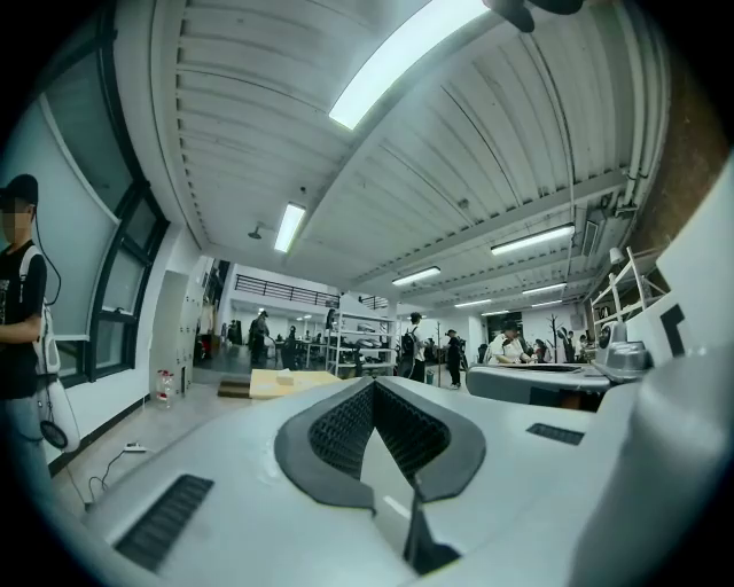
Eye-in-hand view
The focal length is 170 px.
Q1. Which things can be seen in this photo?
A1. The view includes several people, ceiling lights, shelving racks, windows, a power strip on the floor, and a pale sewing-machine-like or workbench-like surface with a dark ridged gripper.

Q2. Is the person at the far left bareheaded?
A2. No, a dark cap is worn.

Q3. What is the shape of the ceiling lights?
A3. Long and rectangular.

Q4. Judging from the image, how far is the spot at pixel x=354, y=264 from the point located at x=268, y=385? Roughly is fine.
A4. About 2.8 m.

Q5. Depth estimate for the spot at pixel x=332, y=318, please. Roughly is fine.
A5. About 4.2 m.

